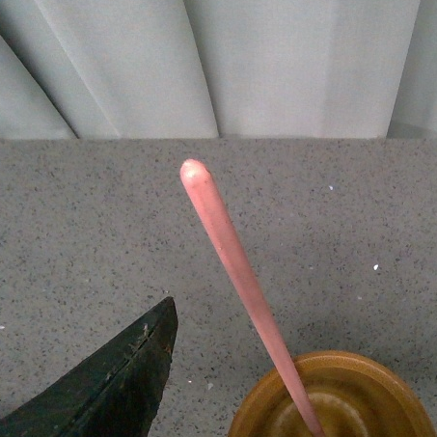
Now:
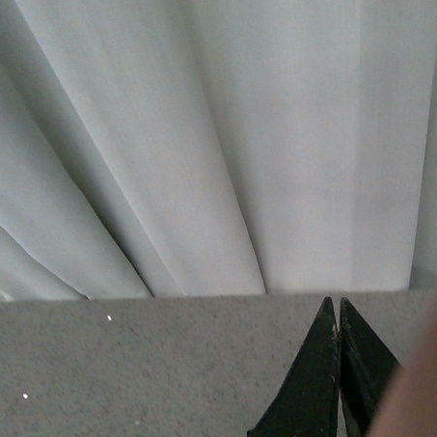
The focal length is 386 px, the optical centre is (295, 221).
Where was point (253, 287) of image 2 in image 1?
[203, 130]
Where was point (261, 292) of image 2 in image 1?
[214, 136]
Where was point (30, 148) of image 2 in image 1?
out of view
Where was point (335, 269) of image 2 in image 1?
[304, 105]
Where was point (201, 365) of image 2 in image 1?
[140, 212]
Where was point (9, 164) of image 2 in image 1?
out of view
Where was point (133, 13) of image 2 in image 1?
out of view
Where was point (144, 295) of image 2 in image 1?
[66, 136]
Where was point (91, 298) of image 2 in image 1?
out of view
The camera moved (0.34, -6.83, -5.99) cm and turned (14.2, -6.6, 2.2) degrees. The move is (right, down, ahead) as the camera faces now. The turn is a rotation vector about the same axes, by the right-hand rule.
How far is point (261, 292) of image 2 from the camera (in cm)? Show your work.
In image 1: (214, 136)
Lens distortion: small
With the camera's turn undone = (214, 136) rotated by (-14.2, 6.6, -2.2) degrees = (260, 236)
Parallax in y = 236 − 292 = -56 px
Pixels from centre = 236 − 221 = 15 px
Depth = (focal length × move down − pixels from centre × move ahead) / parallax = (386 × (-6.83) − 15 × (-5.99)) / (-56) = (-2636.38 − (-89.85)) / (-56) = -2546.53 / (-56) = 45.5 cm
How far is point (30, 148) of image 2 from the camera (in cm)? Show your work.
In image 1: out of view, so can't triangulate
Estimated depth ≈ 30.3 cm
